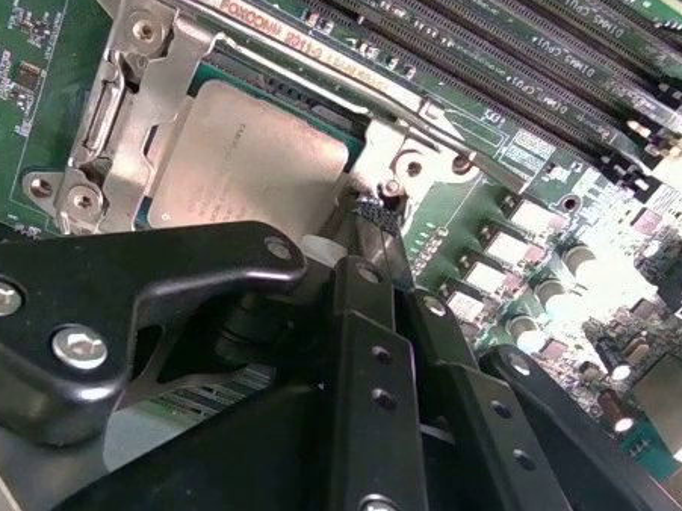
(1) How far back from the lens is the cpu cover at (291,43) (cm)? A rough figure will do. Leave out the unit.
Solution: 14
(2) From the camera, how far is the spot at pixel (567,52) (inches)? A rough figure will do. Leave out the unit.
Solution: 5
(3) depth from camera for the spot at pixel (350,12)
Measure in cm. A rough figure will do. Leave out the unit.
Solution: 13
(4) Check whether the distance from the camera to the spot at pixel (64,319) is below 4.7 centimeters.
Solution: no
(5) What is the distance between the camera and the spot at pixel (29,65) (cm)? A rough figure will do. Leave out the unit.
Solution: 14
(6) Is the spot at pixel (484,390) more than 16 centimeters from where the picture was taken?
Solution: no
